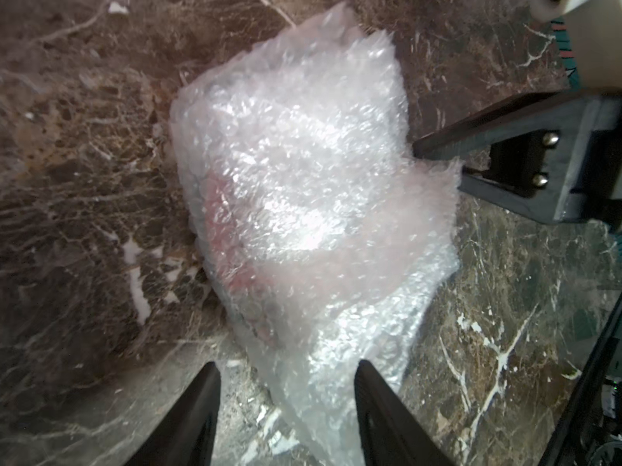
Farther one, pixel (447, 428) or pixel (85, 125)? Pixel (447, 428)
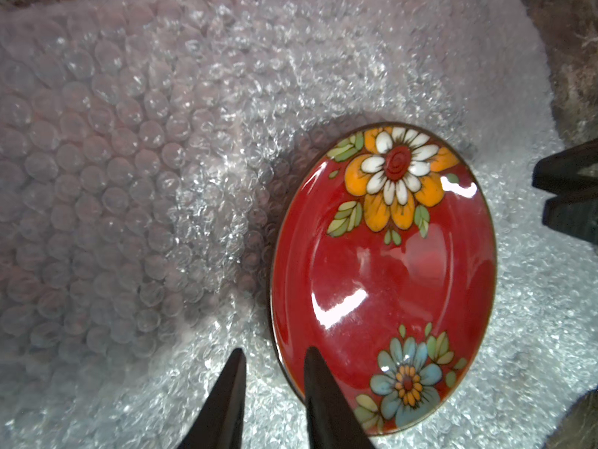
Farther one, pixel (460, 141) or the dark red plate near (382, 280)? Pixel (460, 141)
